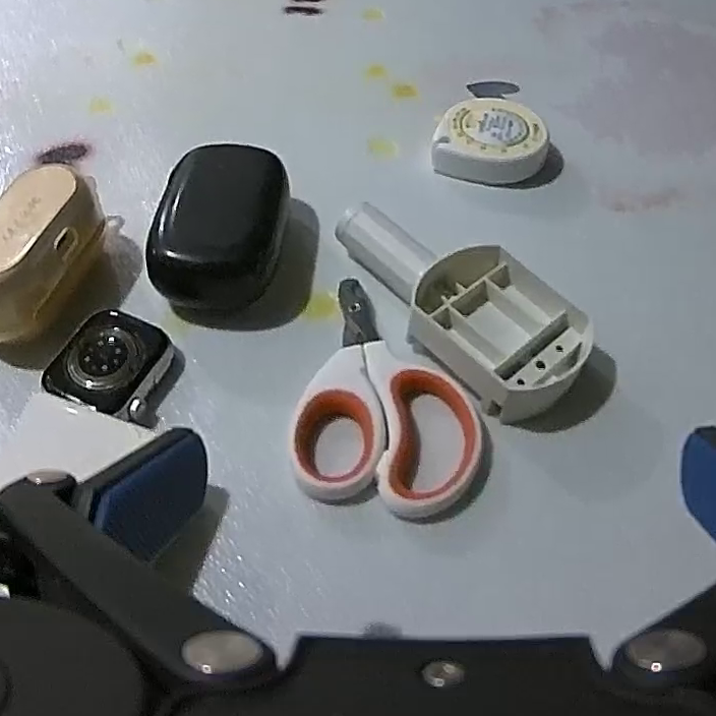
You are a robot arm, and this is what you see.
Q: 2 centimeters of clearance, enough for the round tape measure?
A: no
Q: I'm wondering how far the white cylinder near (369, 236) is from the round tape measure near (487, 140).
A: 8.9 centimeters
